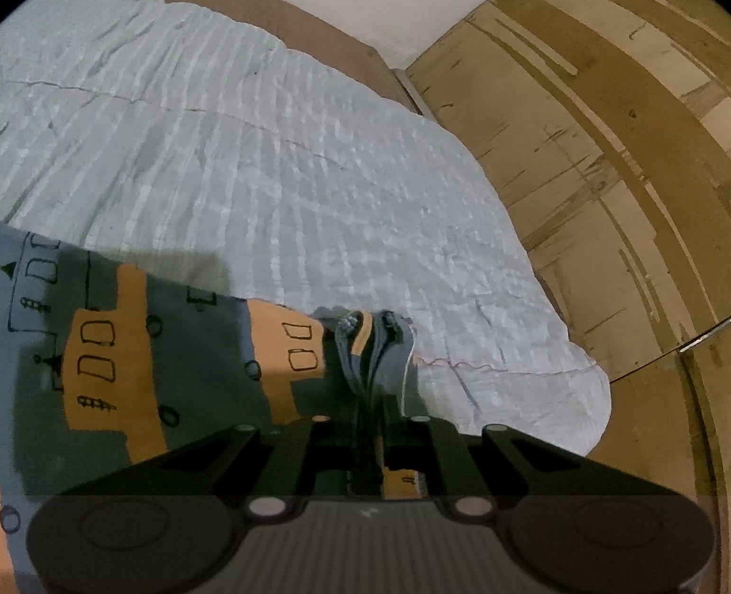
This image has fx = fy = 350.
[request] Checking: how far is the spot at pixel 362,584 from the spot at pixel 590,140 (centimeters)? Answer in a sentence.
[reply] Measured in 3D, the distance from the spot at pixel 362,584 to the spot at pixel 590,140 is 92.5 cm.
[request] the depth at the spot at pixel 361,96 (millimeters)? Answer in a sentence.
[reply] In this image, the depth of the spot at pixel 361,96 is roughly 469 mm.
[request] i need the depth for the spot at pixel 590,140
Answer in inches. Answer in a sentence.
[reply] The depth of the spot at pixel 590,140 is 25.9 in.
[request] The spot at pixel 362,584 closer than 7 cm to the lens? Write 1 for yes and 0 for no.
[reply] 1
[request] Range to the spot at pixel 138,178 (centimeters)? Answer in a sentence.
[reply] Relative to the camera, the spot at pixel 138,178 sits at a depth of 17.1 cm.
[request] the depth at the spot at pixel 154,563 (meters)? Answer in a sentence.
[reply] In this image, the depth of the spot at pixel 154,563 is roughly 0.037 m.
